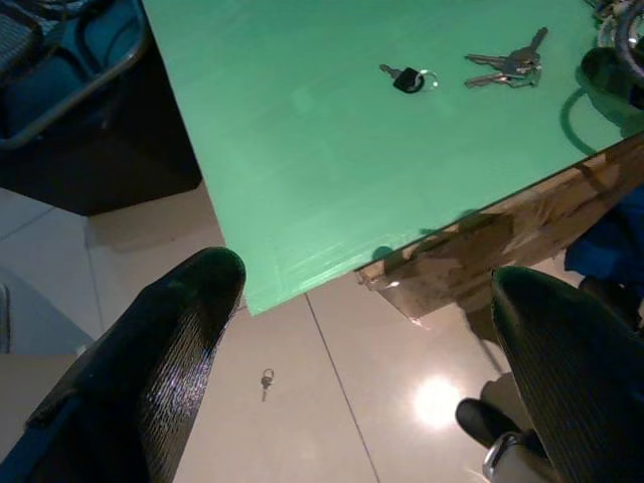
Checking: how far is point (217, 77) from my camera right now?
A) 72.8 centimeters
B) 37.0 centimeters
B
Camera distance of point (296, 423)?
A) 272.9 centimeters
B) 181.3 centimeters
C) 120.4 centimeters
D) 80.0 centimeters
D
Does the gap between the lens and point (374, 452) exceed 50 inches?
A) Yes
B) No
B
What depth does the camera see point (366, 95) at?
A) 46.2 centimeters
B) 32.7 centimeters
B
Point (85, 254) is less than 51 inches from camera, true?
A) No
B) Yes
B
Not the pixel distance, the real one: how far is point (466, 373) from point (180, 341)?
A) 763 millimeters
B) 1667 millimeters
A
